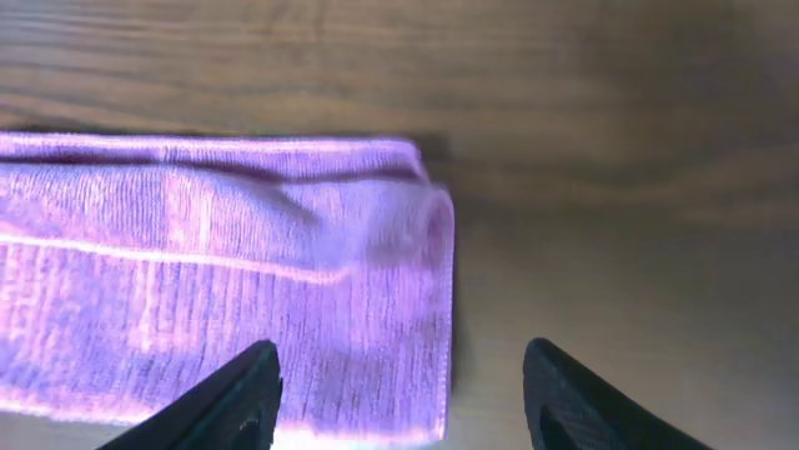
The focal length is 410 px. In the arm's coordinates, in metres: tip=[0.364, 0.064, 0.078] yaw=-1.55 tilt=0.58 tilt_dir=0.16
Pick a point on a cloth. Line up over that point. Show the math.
Cloth: at (192, 248)
Spot straight below the gripper: (413, 332)
Error right in the image ≈ -0.100 m
Error up in the image ≈ 0.035 m
Image right, in the arm's axes = (cos(yaw), sin(yaw)) = (cos(-1.55), sin(-1.55)) = (0.021, -1.000)
Image up, in the arm's axes = (-sin(yaw), cos(yaw)) = (1.000, 0.021)
Move = error right * image right + error up * image up = -0.100 * (0.021, -1.000) + 0.035 * (1.000, 0.021) = (0.033, 0.101) m
New position = tip + move = (0.364, 0.064) + (0.033, 0.101) = (0.397, 0.165) m
Length of the move = sqrt(0.033^2 + 0.101^2) = 0.106 m
Lined up already (within 0.02 m)? 0.106 >= 0.02, so no
